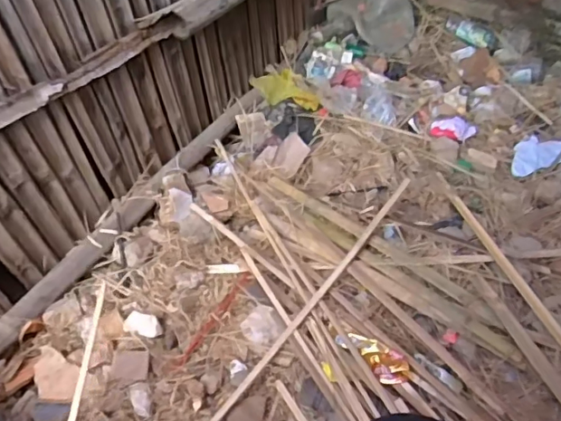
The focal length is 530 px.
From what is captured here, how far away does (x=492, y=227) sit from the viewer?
1.062 metres

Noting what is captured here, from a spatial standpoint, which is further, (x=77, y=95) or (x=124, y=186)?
(x=124, y=186)

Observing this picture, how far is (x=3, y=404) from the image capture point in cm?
88.5

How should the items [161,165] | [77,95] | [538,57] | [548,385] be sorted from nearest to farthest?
[548,385] < [77,95] < [161,165] < [538,57]

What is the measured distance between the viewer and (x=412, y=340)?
92.7cm

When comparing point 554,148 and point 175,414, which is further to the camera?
point 554,148

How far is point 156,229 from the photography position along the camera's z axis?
1.104 metres

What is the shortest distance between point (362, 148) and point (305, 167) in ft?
0.459

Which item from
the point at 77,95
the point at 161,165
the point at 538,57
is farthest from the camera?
the point at 538,57

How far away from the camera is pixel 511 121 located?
4.288ft

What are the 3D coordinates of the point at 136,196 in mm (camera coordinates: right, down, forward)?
(-286, -27, 1095)

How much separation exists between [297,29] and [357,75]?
9.71 inches

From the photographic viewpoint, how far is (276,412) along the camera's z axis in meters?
0.893

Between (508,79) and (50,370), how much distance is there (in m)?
1.270

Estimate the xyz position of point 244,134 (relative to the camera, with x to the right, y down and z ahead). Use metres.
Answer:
(-0.085, -0.183, 1.299)

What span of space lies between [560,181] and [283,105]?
68.8cm

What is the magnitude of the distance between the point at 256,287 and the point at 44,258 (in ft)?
1.244

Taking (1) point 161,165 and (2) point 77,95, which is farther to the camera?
(1) point 161,165

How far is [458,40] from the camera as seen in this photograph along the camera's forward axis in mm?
1509

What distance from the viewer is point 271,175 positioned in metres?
1.195

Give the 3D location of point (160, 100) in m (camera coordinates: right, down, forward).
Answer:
(-0.249, -0.231, 1.143)

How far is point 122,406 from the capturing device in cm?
87.7

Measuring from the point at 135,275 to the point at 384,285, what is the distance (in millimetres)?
461
